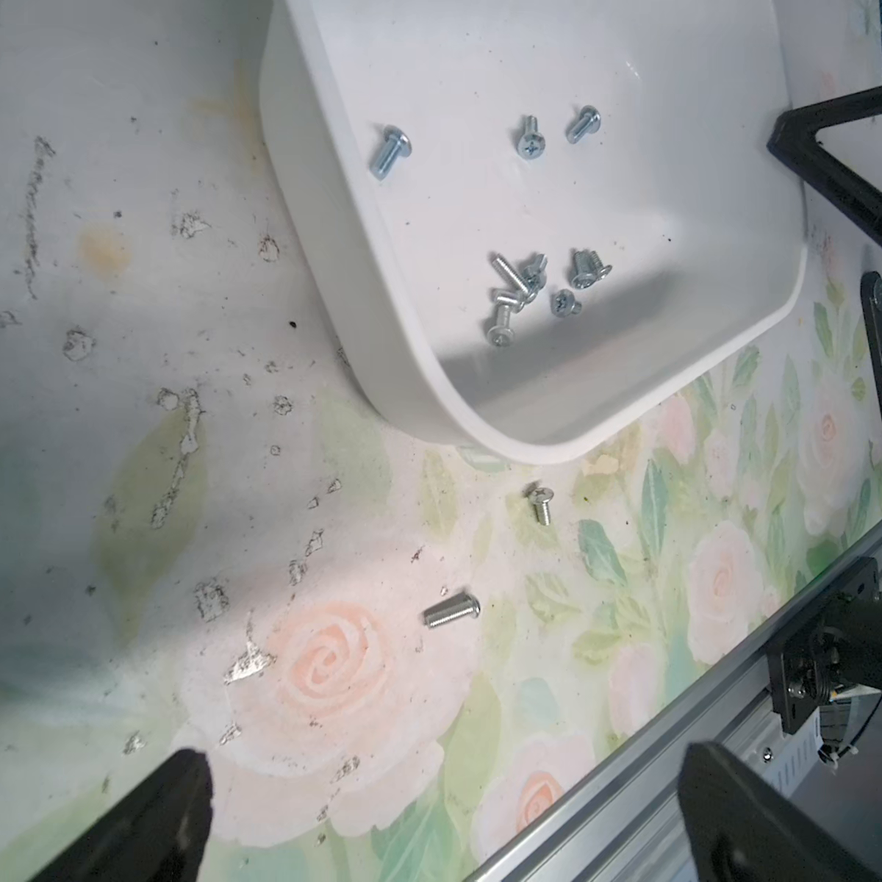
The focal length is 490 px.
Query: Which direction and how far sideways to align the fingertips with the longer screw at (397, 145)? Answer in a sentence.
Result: The off-center distance of the longer screw at (397, 145) from the gripper centerline is 1.9 cm left.
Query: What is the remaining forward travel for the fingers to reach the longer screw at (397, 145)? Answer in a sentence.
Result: The longer screw at (397, 145) lies ahead of the gripper tips, along the gripper axis, by 15.0 cm.
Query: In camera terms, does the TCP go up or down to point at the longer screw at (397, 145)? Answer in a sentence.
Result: To aim directly at the longer screw at (397, 145), the end effector must shift, in its own camera frame, up.
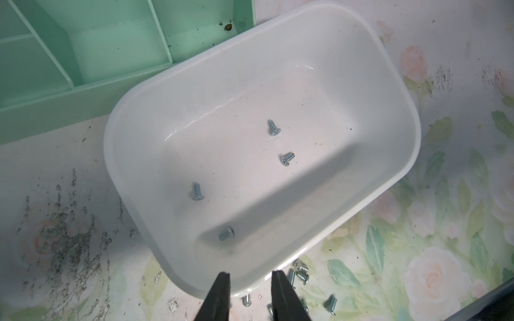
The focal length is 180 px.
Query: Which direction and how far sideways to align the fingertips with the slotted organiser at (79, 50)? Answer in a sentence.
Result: The off-center distance of the slotted organiser at (79, 50) from the gripper centerline is 15.6 cm left.
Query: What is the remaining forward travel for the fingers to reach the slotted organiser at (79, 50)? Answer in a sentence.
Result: The slotted organiser at (79, 50) lies ahead of the gripper tips, along the gripper axis, by 12.9 cm.
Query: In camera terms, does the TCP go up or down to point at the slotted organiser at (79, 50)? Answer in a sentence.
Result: To aim directly at the slotted organiser at (79, 50), the end effector must shift, in its own camera frame, up.
